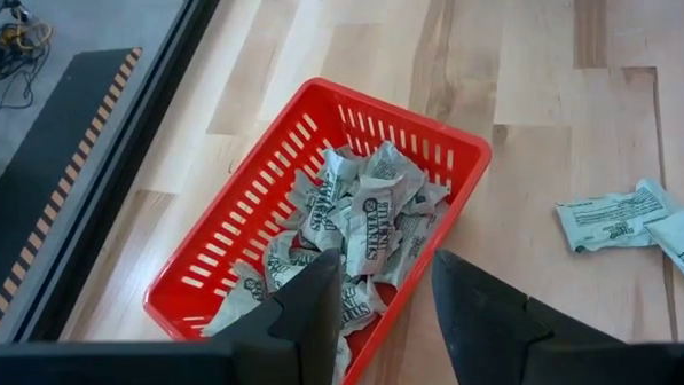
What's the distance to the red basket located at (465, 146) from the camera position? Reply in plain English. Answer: Estimated at 0.169 m.
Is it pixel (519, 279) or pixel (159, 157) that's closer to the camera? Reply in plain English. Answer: Pixel (519, 279) is closer to the camera.
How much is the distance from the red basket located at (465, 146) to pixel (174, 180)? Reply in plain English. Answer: I get 0.225 m.
